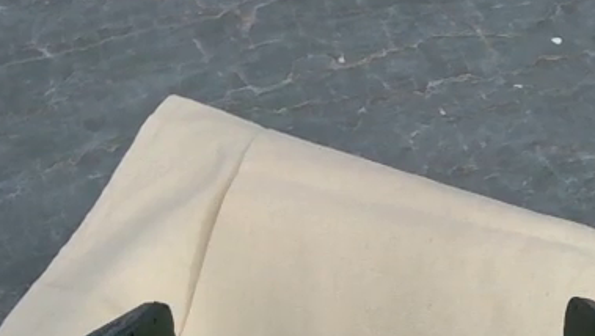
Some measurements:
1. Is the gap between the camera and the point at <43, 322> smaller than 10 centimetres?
no
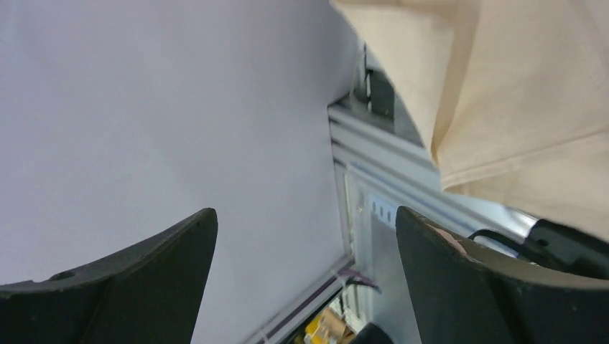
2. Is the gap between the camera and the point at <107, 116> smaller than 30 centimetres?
yes
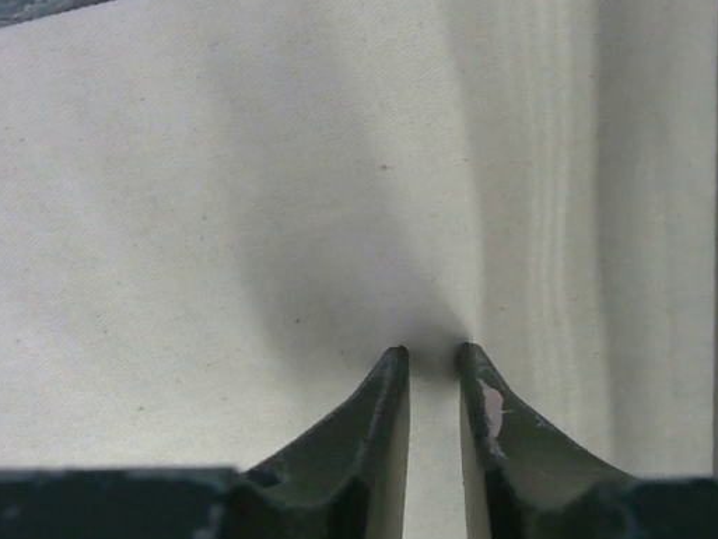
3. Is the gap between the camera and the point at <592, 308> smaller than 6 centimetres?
no
